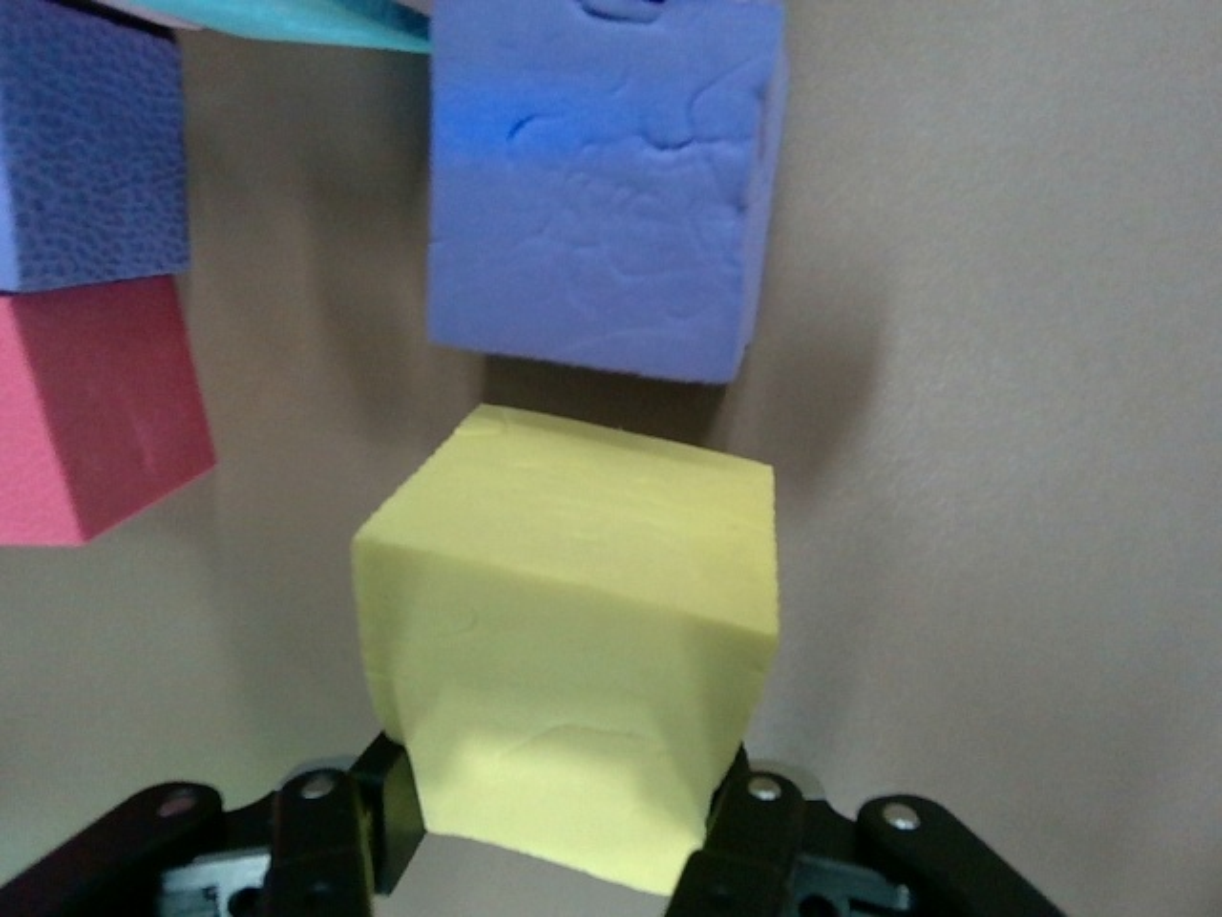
If the image were flipped vertically, which would be further left, the pale yellow foam cube @ (566, 581) or the pink block @ (104, 425)? -> The pink block.
Is it false or true that the pink block @ (104, 425) lies on the side of the pale yellow foam cube @ (566, 581) opposite the right? -> True.
If you read the image row by row starting at the top edge, which of the pink block @ (104, 425) or the pale yellow foam cube @ (566, 581) comes up first? -> The pink block.
Someone ordered these by distance from the lens, farthest first: the pale yellow foam cube @ (566, 581), then the pink block @ (104, 425). Is that correct or wrong? -> Wrong.
